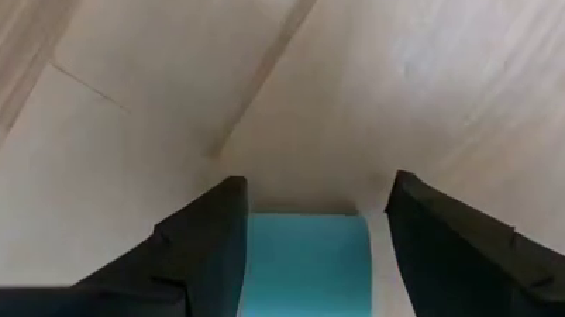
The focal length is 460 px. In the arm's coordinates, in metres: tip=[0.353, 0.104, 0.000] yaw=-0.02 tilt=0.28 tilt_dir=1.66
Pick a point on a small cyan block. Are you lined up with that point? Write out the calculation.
Small cyan block: at (307, 285)
Going straight down, the gripper lands at: (324, 186)
Error right in the image: about -0.005 m
Error up in the image: about -0.016 m
Image right, in the arm's axes = (cos(yaw), sin(yaw)) = (cos(-0.02), sin(-0.02)) = (1.000, -0.020)
Image up, in the arm's axes = (-sin(yaw), cos(yaw)) = (0.020, 1.000)
Move = error right * image right + error up * image up = -0.005 * (1.000, -0.020) + (-0.016) * (0.020, 1.000) = (-0.005, -0.016) m
Target = tip + move = (0.353, 0.104) + (-0.005, -0.016) = (0.348, 0.088) m
Distance to move = sqrt((-0.005)^2 + (-0.016)^2) = 0.017 m
Lined up (within 0.02 m)? 0.017 < 0.02, so yes
